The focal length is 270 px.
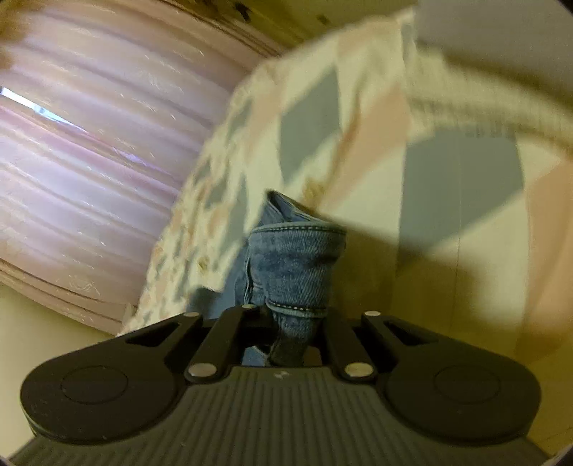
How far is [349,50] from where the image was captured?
332 millimetres

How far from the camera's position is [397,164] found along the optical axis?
229 millimetres

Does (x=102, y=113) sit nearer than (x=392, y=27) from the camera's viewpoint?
No

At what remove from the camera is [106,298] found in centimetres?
171.6

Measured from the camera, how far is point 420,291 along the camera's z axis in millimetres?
169

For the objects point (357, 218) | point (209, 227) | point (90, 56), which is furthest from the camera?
point (90, 56)

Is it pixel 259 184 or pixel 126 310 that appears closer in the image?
pixel 259 184

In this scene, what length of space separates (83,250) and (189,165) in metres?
1.02

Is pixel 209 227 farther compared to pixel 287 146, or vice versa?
pixel 209 227

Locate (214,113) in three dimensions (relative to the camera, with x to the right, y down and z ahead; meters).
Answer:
(-0.449, -0.770, 1.600)

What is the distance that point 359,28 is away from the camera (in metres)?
0.33

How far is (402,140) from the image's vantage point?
232 millimetres

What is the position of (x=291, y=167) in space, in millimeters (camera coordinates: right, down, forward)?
(13, -91, 380)

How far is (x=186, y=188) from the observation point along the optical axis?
1040 mm

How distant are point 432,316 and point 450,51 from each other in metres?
0.23

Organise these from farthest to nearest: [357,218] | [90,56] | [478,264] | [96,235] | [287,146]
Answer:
[96,235] > [90,56] > [287,146] > [357,218] > [478,264]

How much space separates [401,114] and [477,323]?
0.22 m

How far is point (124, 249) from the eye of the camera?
5.503ft

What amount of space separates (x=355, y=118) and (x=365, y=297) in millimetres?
226

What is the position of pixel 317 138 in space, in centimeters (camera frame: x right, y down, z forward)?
(4.8, -12.6, 35.0)

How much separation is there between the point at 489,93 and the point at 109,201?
1922mm

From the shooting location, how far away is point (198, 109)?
1.55 metres

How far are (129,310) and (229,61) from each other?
1963 millimetres
